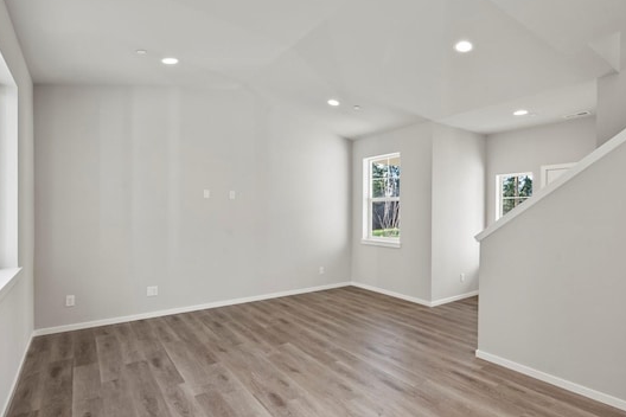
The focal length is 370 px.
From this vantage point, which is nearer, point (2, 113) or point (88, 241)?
point (2, 113)

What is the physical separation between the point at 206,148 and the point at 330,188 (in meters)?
2.07

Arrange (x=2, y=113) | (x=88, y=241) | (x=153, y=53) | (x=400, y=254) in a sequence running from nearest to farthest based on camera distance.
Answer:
1. (x=2, y=113)
2. (x=153, y=53)
3. (x=88, y=241)
4. (x=400, y=254)

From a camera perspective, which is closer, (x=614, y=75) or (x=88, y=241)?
(x=614, y=75)

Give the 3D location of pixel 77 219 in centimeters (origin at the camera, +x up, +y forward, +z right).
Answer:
(-13, 406, -253)

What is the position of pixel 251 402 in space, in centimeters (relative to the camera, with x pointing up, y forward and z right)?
(-129, 244, -40)

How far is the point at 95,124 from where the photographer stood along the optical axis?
4139 millimetres

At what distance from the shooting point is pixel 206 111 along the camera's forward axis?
4801mm

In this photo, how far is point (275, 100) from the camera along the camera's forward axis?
508 centimetres

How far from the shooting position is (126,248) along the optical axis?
4.31m

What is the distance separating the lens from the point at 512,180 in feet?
17.4

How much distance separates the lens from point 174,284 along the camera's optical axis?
4.59m

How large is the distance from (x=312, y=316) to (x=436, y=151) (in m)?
2.70

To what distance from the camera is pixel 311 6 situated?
2.75m

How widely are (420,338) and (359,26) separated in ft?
9.59

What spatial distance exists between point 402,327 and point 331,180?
278cm

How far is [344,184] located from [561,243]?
3.85m

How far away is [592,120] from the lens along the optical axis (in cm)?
432

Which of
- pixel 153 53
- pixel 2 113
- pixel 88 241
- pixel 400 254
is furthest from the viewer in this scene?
pixel 400 254

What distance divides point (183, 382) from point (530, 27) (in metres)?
3.65

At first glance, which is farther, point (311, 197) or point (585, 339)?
point (311, 197)

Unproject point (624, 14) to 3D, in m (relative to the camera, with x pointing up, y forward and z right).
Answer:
(1.33, 2.48, 2.14)

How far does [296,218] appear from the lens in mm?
5617
